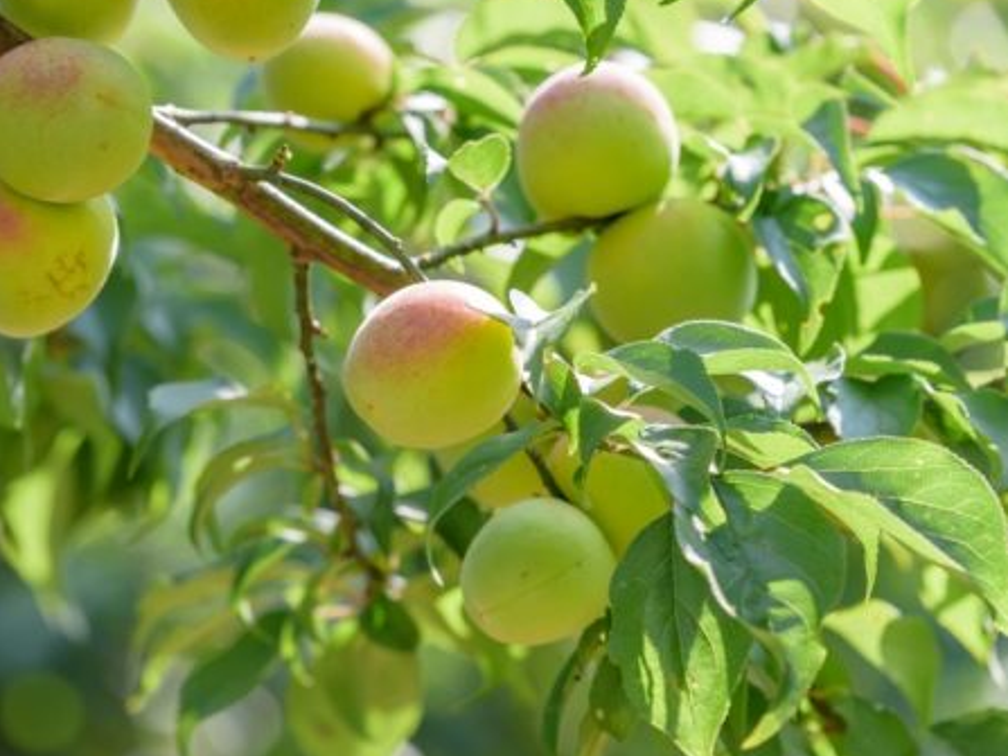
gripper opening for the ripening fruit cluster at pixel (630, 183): 3.7 centimetres
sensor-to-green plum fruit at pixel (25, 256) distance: 77.5 centimetres
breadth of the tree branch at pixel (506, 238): 0.4 centimetres
